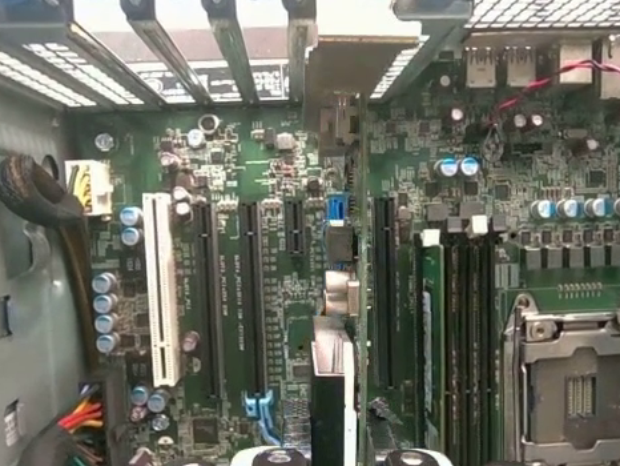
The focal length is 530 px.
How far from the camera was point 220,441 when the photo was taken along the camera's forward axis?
0.807 feet

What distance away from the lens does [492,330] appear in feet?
0.807

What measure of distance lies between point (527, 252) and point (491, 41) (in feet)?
0.311

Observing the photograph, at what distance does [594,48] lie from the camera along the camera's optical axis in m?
0.219

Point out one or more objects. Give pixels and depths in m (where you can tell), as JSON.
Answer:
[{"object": "motherboard", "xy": [273, 168], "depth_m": 0.244}, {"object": "silver bracket", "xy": [346, 68]}, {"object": "gpu", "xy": [335, 381]}]

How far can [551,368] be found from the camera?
24.8 centimetres

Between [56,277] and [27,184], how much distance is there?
59 mm

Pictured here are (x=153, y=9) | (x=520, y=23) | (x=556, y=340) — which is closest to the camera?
(x=153, y=9)

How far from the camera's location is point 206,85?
207 mm

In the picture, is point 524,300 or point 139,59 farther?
point 524,300

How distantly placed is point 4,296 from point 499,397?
0.217 m

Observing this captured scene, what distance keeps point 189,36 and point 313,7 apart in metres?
0.038

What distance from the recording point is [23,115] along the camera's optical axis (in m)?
0.203

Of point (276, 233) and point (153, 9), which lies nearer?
point (153, 9)

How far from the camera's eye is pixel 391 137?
245 mm

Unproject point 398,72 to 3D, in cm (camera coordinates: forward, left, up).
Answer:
(19.0, -3.2, 5.8)

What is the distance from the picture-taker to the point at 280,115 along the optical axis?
0.243 m

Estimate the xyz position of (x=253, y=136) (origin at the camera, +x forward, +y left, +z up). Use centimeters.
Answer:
(24.2, 2.6, 4.4)
